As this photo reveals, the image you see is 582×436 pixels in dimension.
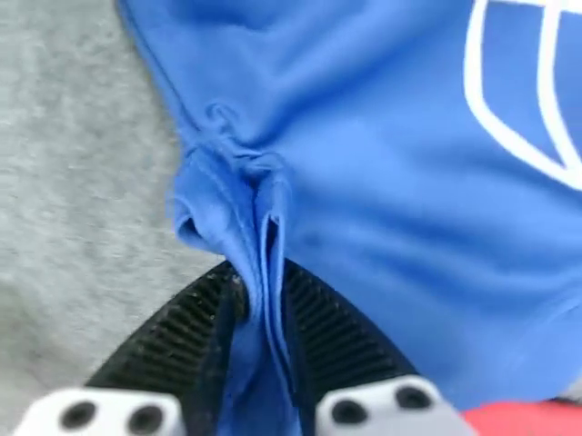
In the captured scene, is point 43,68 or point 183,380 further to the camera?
point 43,68

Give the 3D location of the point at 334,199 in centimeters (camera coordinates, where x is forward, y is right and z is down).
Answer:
(14.5, 1.7, -0.5)

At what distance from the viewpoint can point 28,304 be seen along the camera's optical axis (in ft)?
0.63

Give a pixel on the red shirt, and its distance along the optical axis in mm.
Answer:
(518, 422), 171 mm

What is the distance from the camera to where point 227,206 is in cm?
12.1

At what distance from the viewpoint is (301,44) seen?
124 millimetres

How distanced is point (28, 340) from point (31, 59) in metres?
0.14

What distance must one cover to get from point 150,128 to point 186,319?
80 mm

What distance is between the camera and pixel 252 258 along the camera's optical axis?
12.1 centimetres

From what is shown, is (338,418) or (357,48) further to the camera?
(357,48)

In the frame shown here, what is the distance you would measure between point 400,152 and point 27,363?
20.9 cm

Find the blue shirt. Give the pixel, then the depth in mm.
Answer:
(409, 182), 140 mm

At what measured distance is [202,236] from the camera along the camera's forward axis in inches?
4.85

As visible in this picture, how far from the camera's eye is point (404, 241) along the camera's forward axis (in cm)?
15.1

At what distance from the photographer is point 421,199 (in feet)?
0.47

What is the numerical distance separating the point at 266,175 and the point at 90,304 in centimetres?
11.5

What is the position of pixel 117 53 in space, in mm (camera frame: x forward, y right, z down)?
(138, -56, -53)

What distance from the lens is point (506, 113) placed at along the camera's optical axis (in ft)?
0.42

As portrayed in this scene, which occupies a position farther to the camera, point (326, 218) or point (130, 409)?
point (326, 218)
